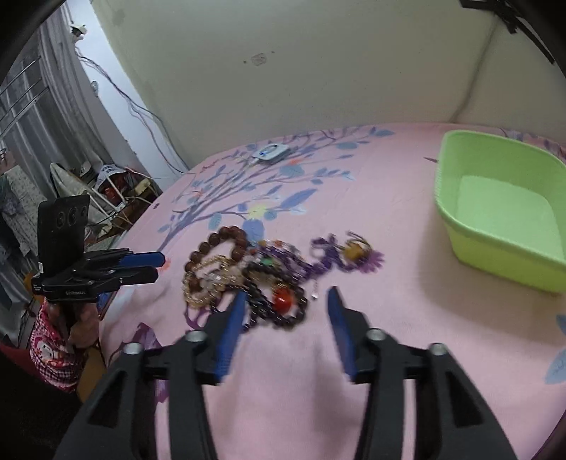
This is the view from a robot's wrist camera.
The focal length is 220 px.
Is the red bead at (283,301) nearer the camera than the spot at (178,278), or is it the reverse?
The red bead at (283,301).
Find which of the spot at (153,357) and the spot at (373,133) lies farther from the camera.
The spot at (373,133).
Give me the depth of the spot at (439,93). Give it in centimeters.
22.8 centimeters.
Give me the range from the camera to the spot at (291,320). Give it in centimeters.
16.1 centimeters.
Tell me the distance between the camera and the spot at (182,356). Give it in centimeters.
6.2 centimeters.
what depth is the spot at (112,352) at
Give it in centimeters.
22.2 centimeters.
